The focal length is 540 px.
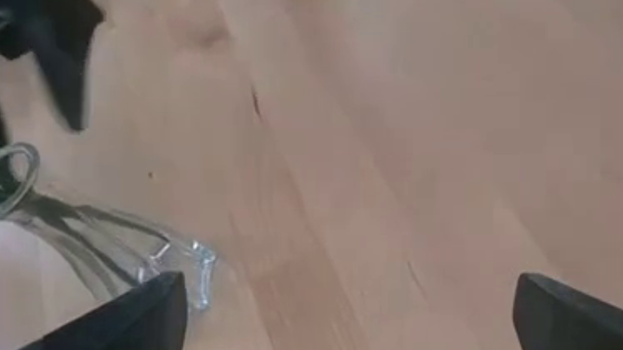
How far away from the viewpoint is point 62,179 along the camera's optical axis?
0.409m

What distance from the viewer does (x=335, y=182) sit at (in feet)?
1.031

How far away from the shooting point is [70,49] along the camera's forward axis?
0.914 ft

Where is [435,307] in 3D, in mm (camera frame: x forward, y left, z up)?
(254, -59, -63)

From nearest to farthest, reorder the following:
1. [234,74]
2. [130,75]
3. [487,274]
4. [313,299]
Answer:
1. [487,274]
2. [313,299]
3. [234,74]
4. [130,75]

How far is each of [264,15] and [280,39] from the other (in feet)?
0.111

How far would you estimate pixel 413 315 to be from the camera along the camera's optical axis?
0.838ft

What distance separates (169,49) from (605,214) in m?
0.341

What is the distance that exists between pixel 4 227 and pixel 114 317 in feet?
1.271

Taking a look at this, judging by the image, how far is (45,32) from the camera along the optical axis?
0.270 meters

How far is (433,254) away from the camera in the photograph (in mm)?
269

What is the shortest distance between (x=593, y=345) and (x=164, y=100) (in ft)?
1.230

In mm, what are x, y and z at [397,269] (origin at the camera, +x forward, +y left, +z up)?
(271, -43, -48)

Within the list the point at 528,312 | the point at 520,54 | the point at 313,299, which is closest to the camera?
the point at 528,312

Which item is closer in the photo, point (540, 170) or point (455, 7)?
point (540, 170)

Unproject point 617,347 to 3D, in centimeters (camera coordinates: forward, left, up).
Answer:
(7.6, -4.4, -2.5)

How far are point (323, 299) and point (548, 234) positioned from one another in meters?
0.114

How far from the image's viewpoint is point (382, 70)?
0.348 metres

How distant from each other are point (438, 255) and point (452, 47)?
5.47 inches

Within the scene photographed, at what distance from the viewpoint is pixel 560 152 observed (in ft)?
0.899

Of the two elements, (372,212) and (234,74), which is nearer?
(372,212)

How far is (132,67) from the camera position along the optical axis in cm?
45.1

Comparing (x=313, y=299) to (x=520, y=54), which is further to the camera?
(x=520, y=54)
